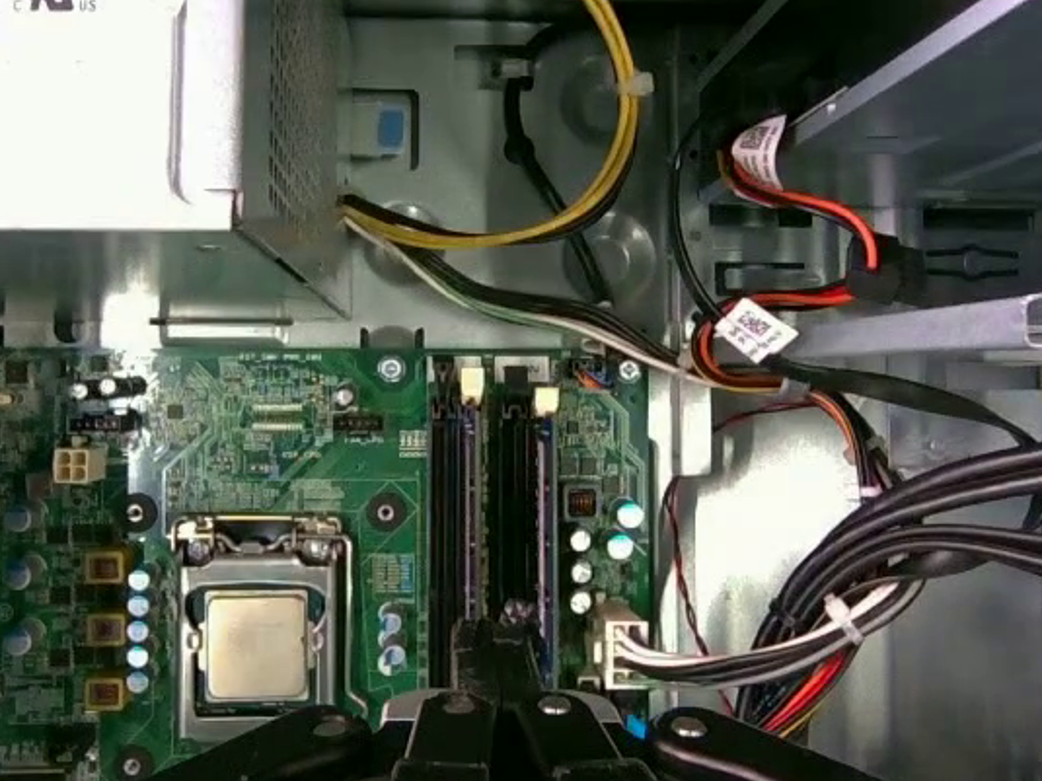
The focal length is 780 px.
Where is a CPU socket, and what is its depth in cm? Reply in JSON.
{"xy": [265, 585], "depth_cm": 22.7}
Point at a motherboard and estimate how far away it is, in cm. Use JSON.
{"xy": [106, 559], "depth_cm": 22.5}
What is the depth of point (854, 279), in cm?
16.4
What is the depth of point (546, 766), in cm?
9.2
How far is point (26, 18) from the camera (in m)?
0.094
